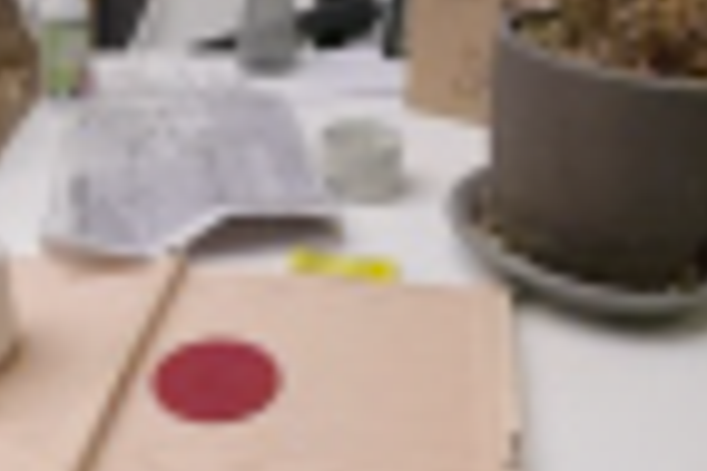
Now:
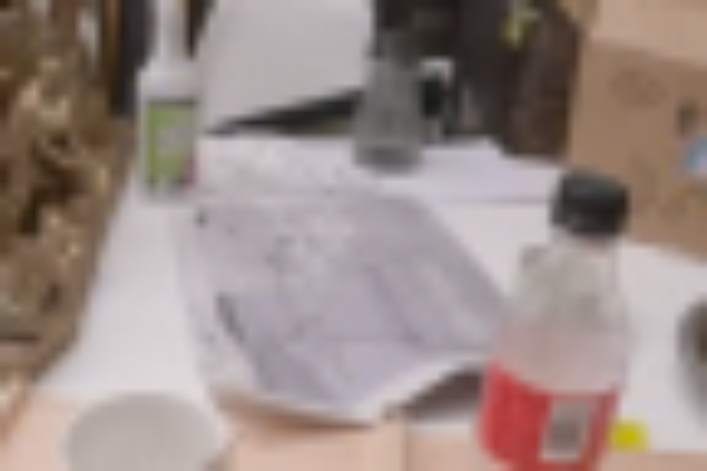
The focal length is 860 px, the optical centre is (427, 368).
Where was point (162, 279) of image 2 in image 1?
[42, 166]
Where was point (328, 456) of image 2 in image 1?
[117, 285]
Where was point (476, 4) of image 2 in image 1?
out of view
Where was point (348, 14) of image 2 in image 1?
out of view
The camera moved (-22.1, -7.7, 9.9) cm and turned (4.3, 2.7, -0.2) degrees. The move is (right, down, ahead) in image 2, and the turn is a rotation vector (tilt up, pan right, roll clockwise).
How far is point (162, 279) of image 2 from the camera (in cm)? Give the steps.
Same point in image 1: (42, 166)
Lens distortion: too large to triangulate
Depth ~ 75.2 cm
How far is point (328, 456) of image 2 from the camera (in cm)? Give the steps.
Same point in image 1: (117, 285)
Lens distortion: too large to triangulate
Depth ~ 56.5 cm
